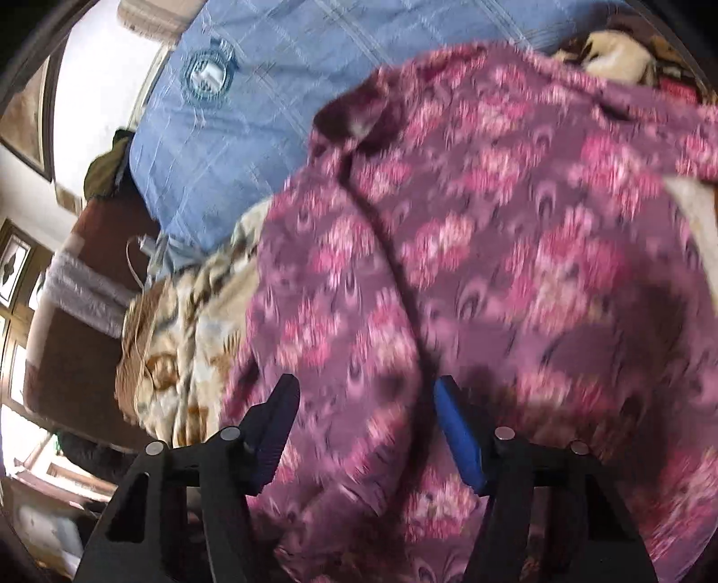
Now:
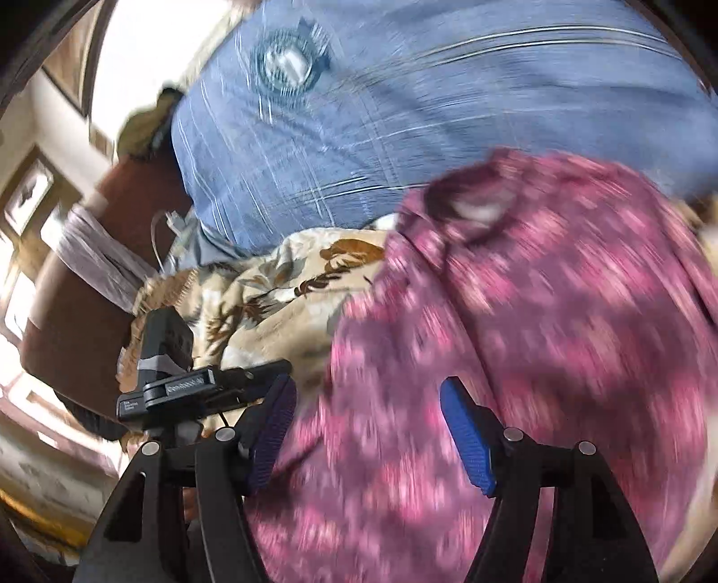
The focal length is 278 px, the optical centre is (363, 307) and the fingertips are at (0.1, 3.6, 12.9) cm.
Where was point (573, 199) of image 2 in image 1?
[444, 84]
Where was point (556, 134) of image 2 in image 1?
[416, 45]
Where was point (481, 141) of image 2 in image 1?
[360, 76]
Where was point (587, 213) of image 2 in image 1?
[458, 90]
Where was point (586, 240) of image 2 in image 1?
[463, 110]
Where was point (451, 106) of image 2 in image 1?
[330, 60]
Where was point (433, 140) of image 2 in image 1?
[325, 91]
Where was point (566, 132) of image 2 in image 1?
[424, 40]
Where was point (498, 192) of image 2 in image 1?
[378, 103]
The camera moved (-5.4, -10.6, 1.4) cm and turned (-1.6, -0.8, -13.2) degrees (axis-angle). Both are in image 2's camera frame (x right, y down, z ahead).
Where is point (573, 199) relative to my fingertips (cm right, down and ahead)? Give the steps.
Same point in image 1: (444, 84)
Lens distortion: too large to triangulate
Estimated depth ≈ 17.2 cm
Right of the camera ≈ 17.8 cm
Down from the camera ≈ -9.1 cm
Offset = (right, down, depth) - fingertips = (17.8, -9.1, 17.2) - (0.1, 3.6, 12.9) = (17.7, -12.7, 4.3) cm
If I closed now, would that point be between the fingertips? no
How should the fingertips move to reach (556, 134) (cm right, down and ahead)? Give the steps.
Same point in image 1: (416, 45)
Lens distortion: too large to triangulate
Estimated depth ≈ 17.0 cm
Right of the camera ≈ 17.5 cm
Down from the camera ≈ -15.7 cm
Offset = (right, down, depth) - fingertips = (17.5, -15.7, 17.0) - (0.1, 3.6, 12.9) = (17.4, -19.3, 4.1) cm
If I closed now, would that point be between the fingertips? no
